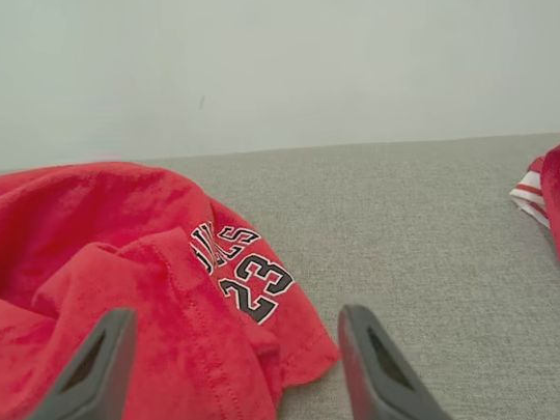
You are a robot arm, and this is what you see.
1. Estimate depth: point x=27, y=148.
Approximately 66.3 cm.
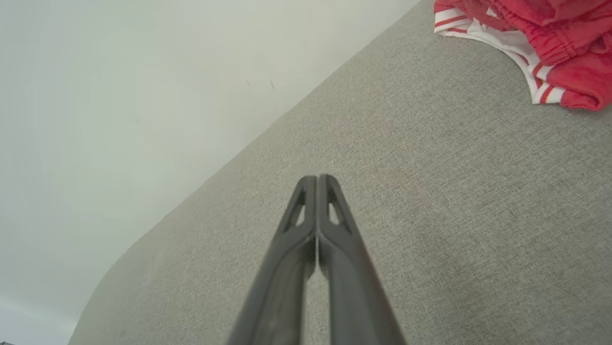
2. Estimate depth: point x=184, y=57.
Approximately 59.6 cm.
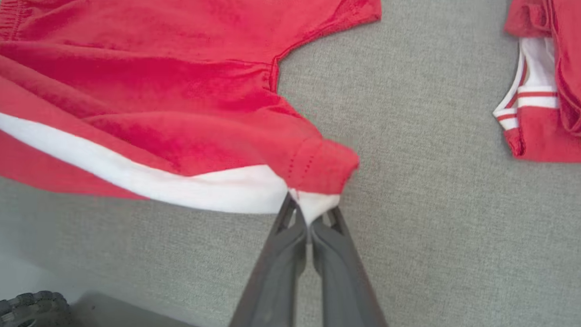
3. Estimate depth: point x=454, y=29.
Approximately 21.7 cm.
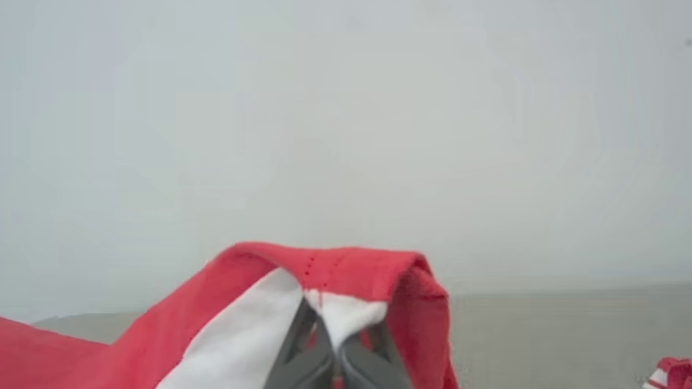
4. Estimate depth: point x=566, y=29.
Approximately 50.5 cm.
